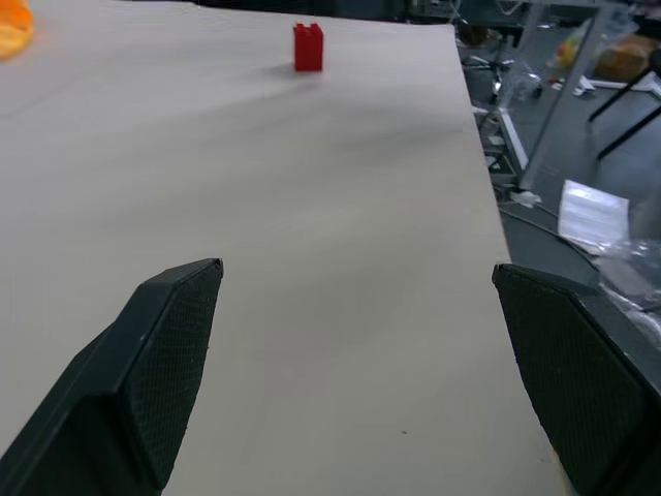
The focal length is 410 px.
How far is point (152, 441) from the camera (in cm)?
6.3
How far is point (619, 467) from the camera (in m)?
0.060
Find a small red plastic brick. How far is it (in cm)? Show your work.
Position in the image: (308, 38)
Endpoints: (308, 27), (308, 70)
Size in the image = 70 - 27 = 43 px
Actual size ≈ 4.6 cm
Depth = focal length · actual size / size in the image = 410 · 4.6 / 43 = 43.9 cm
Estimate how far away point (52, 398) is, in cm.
5.6
